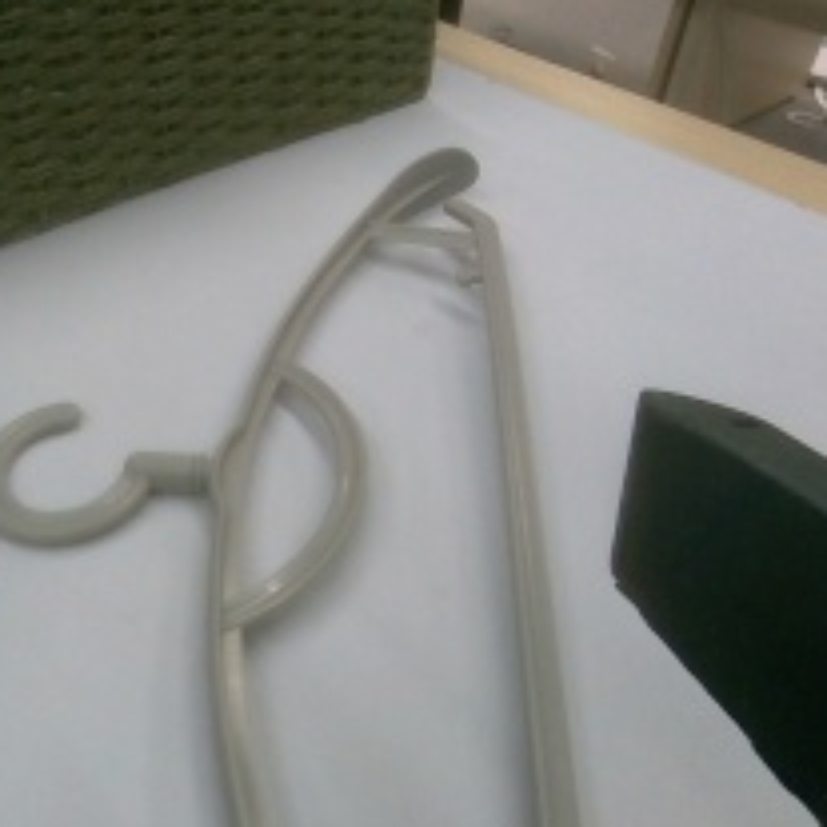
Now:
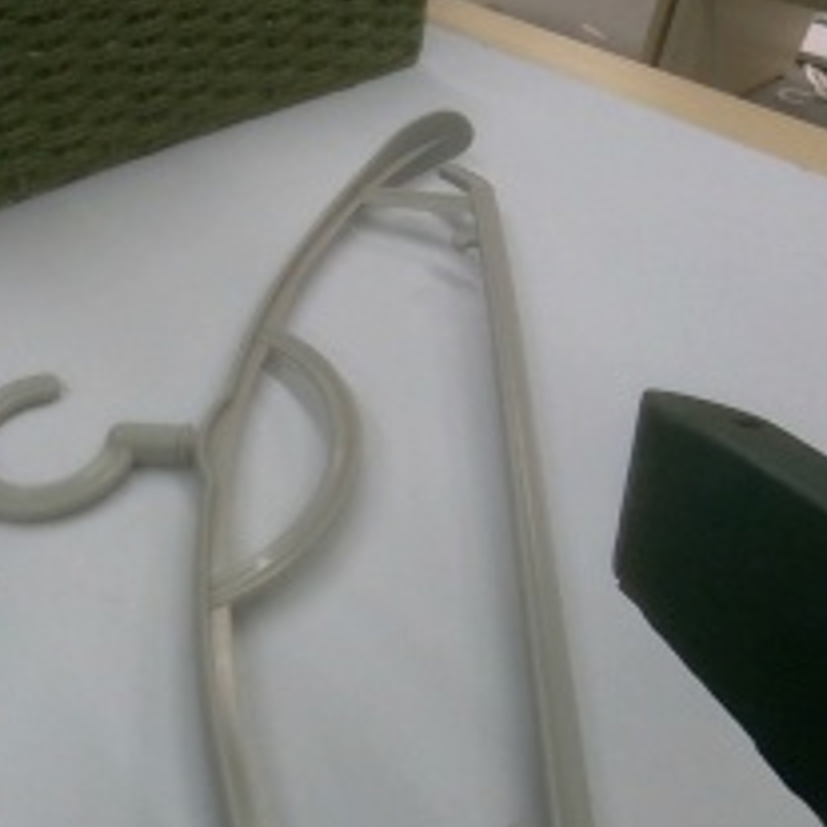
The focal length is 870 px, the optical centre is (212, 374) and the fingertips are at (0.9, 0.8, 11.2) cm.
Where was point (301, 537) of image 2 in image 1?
[309, 563]
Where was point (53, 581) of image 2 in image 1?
[72, 603]
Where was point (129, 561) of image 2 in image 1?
[146, 585]
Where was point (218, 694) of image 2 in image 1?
[229, 713]
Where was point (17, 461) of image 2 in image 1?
[39, 487]
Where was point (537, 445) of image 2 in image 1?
[535, 473]
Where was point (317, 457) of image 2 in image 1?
[325, 486]
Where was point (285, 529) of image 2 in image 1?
[294, 555]
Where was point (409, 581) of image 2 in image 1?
[412, 605]
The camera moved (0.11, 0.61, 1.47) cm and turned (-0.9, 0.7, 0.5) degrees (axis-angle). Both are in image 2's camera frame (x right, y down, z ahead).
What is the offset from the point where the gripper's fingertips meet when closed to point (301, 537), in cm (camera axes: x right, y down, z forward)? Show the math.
Same point in image 1: (309, 563)
Lens distortion: small
Without the rotation = (309, 563) rotated by (0.9, -0.7, -0.5) degrees = (300, 548)
Disparity in y = 548 − 537 = 11 px
Pixels from centre = 548 − 374 = 174 px
Depth = (focal length × move down − pixels from centre × move ahead) / disparity = (870 × 0.61 − 174 × 1.47) / 11 = (530.7 − 255.78) / 11 = 274.92 / 11 = 25.0 cm
Right of the camera = (x − centre x) × depth / focal length = (301 − 212) × 25.0 / 870 = 2.6 cm
Down from the camera = (y − centre y) × depth / focal length = (537 − 374) × 25.0 / 870 = 4.7 cm
From the fingertips = (right, down, depth) − fingertips = (2.6, 4.7, 25.0) − (0.9, 0.8, 11.2) = (1.7, 3.9, 13.8) cm
Is that point where the fingertips would close? no
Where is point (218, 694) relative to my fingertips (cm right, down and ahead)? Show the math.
Same point in image 1: (229, 713)
Lens distortion: small
Without the rotation = (229, 713) rotated by (0.9, -0.7, -0.5) degrees = (221, 697)
Disparity in x = 221 − 218 = 3 px, too small to triangulate
Depth by eye ≈ 21.4 cm
Right of the camera = (x − centre x) × depth / focal length = (218 − 212) × 21.4 / 870 = 0.1 cm
Down from the camera = (y − centre y) × depth / focal length = (694 − 374) × 21.4 / 870 = 7.9 cm
From the fingertips = (right, down, depth) − fingertips = (0.1, 7.9, 21.4) − (0.9, 0.8, 11.2) = (-0.8, 7.1, 10.2) cm
Is that point where the fingertips would close? no
